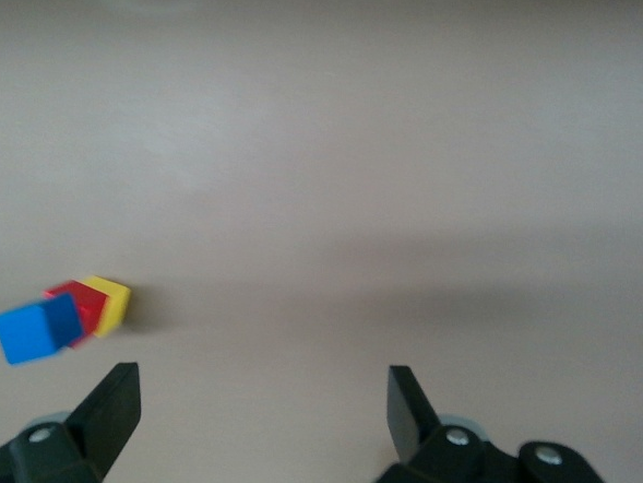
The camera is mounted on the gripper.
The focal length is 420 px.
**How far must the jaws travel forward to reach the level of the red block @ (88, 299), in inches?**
11.6

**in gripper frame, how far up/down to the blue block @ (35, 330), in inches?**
2.5 down

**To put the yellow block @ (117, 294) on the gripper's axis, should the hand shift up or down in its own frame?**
down

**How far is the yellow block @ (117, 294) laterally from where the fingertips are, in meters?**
0.199 to the left

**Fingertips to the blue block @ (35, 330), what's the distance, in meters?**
0.313

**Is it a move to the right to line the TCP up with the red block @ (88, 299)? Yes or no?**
no

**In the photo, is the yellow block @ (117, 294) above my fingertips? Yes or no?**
yes

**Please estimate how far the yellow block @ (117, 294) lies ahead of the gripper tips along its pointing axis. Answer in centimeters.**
33.4

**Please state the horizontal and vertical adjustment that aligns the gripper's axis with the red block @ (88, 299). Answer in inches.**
8.4 to the left, 2.4 down

